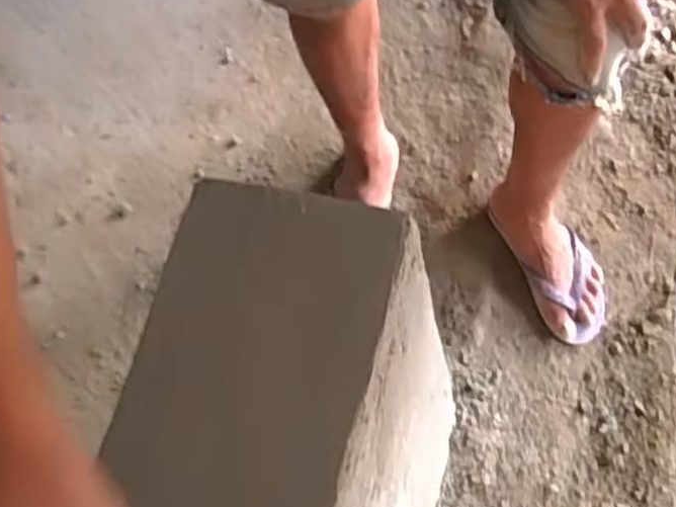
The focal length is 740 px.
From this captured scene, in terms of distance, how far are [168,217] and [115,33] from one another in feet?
1.201

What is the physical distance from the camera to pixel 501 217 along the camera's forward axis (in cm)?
104.5

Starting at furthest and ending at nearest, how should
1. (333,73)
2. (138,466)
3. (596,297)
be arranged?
(596,297), (333,73), (138,466)

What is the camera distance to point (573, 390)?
3.334ft

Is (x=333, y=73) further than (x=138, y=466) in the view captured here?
Yes

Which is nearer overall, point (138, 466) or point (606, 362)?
point (138, 466)

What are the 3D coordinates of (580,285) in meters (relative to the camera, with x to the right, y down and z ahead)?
(0.351, 0.046, 1.024)

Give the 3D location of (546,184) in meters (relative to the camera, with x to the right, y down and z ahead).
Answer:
(0.269, -0.088, 0.920)

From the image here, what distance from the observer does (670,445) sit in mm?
957

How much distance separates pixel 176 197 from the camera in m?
1.257

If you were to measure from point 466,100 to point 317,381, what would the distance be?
902mm

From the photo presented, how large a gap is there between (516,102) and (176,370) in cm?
57.3

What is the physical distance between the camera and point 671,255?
1061mm

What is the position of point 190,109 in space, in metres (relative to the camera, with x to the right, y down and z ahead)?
(-0.236, -0.237, 1.307)

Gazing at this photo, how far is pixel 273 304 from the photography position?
401 millimetres

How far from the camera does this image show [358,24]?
2.870 ft

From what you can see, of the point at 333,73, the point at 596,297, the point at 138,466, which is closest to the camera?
the point at 138,466

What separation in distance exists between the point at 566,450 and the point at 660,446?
13.1 cm

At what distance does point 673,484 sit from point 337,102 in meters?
0.687

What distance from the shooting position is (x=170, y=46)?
1.367 metres

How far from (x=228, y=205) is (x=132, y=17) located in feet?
3.571

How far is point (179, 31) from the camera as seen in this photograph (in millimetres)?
1376
